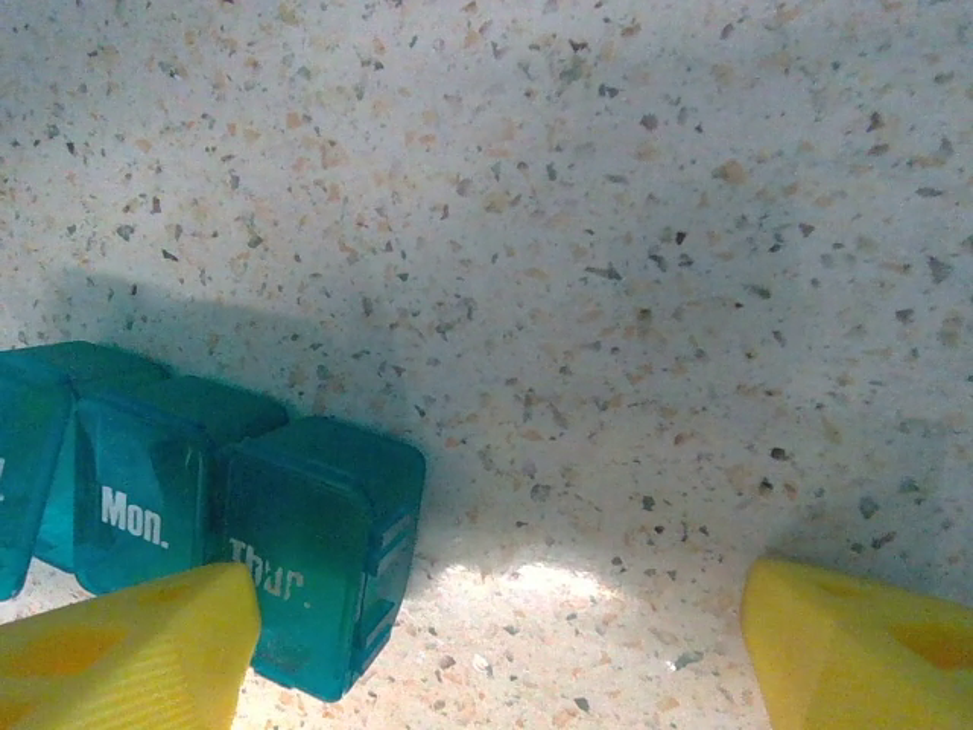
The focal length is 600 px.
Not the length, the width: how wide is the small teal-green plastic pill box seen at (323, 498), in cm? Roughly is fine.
3 centimeters
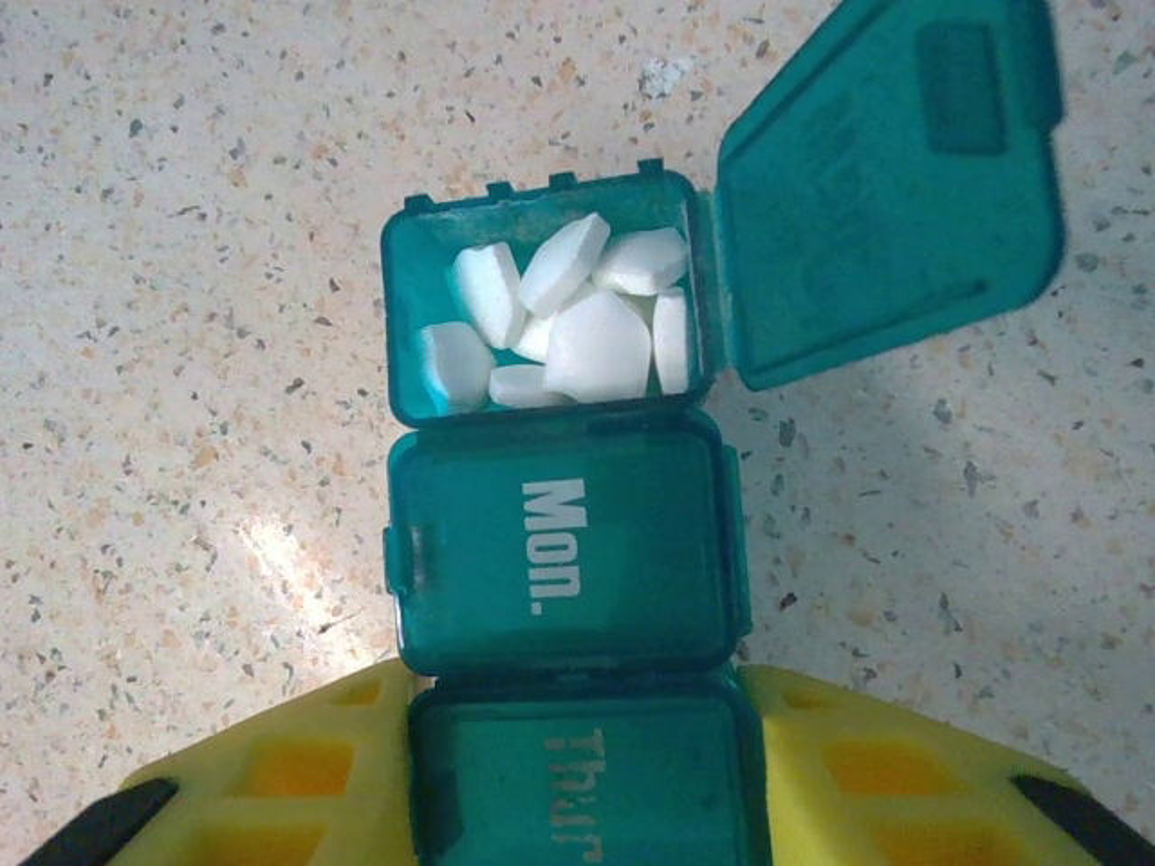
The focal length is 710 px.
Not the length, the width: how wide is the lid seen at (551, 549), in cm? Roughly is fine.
3 centimeters
